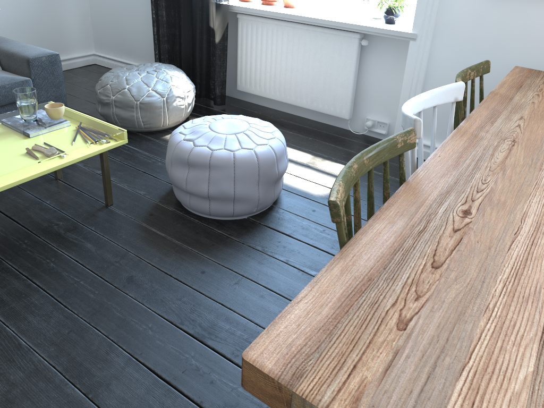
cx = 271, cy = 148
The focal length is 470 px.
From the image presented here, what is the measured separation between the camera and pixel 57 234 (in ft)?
6.82

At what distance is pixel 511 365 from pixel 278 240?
1.48m

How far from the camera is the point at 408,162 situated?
54.2 inches

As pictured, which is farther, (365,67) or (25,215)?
(365,67)

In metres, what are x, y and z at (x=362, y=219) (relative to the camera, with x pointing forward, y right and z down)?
(2.31, 0.45, 0.35)

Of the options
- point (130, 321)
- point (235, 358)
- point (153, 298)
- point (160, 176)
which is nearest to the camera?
point (235, 358)

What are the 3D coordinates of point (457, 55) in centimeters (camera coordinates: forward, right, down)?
(267, 106, -53)

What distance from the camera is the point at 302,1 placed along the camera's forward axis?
3.67m

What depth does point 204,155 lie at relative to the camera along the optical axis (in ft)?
6.92

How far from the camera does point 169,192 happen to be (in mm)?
2454

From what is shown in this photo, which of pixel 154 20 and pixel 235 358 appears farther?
pixel 154 20

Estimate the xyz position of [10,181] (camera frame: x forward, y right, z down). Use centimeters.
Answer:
(178, -100, 13)

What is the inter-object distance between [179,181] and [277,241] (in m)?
0.54

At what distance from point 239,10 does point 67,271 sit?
2.23 meters

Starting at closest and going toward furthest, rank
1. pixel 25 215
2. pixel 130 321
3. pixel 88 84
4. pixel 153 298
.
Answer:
1. pixel 130 321
2. pixel 153 298
3. pixel 25 215
4. pixel 88 84

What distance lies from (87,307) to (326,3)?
2.72 m

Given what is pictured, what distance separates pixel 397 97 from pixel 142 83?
1.67 meters

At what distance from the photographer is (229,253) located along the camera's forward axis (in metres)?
2.01

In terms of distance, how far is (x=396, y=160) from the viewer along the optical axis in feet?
9.65

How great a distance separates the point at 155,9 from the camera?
12.3ft

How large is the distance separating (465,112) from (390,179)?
87 centimetres

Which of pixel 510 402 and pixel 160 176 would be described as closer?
pixel 510 402

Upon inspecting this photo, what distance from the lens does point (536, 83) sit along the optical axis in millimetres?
2070
